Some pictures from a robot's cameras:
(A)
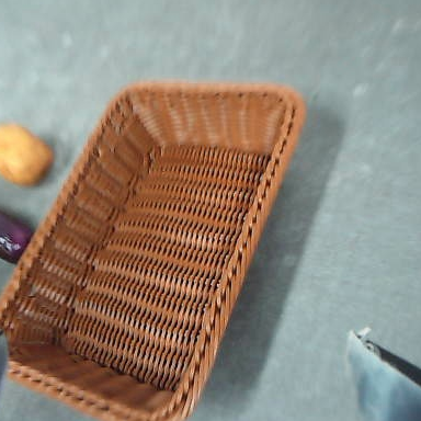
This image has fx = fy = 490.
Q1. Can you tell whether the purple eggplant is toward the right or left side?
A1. left

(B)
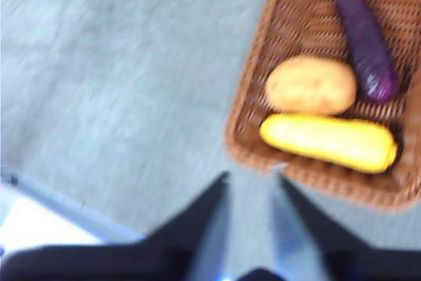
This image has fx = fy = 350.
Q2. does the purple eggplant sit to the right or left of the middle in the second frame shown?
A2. right

